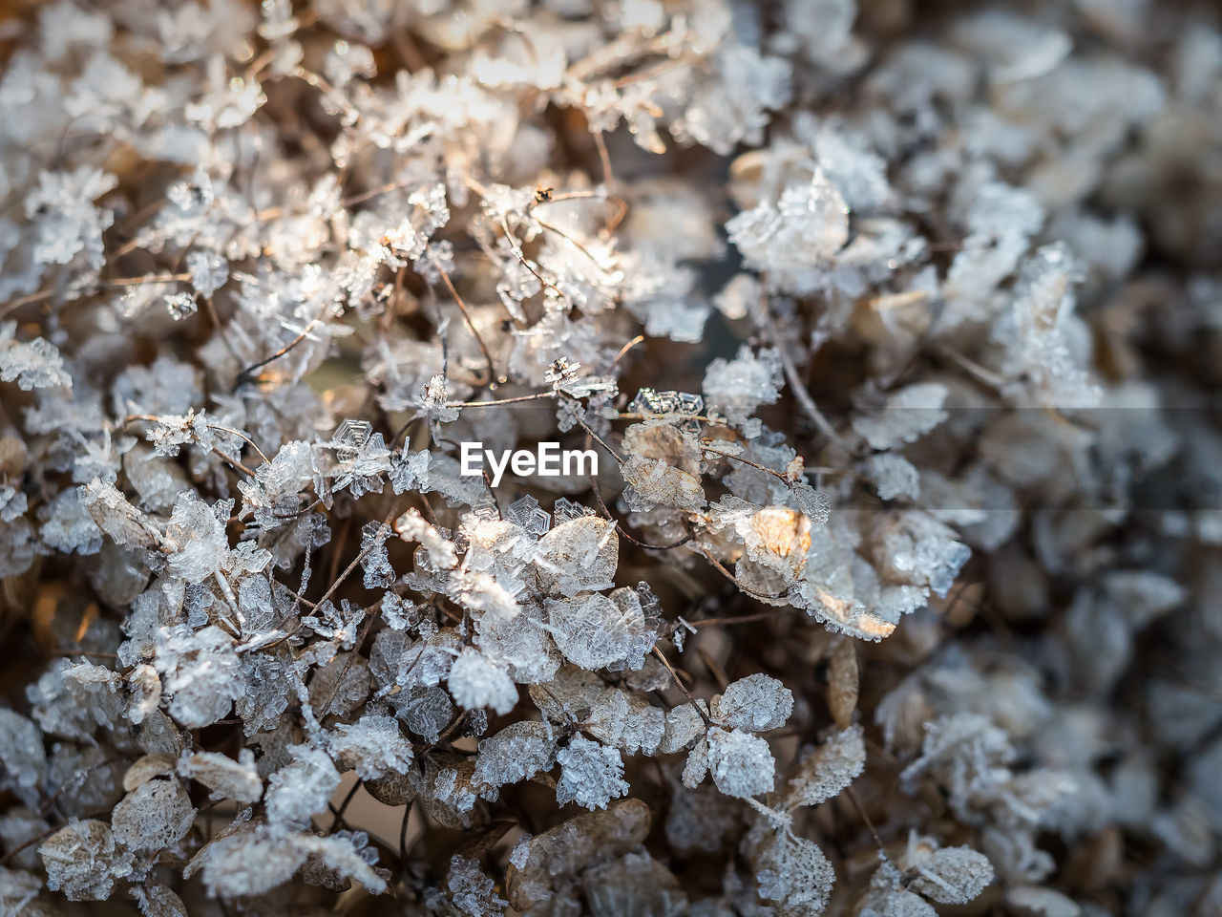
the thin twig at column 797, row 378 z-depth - 183 mm
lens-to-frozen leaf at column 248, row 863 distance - 143 mm
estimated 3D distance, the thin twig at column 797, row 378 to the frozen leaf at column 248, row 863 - 102 mm
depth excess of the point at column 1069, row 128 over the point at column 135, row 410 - 52 mm
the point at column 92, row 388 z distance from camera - 181 mm
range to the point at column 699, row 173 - 217 mm
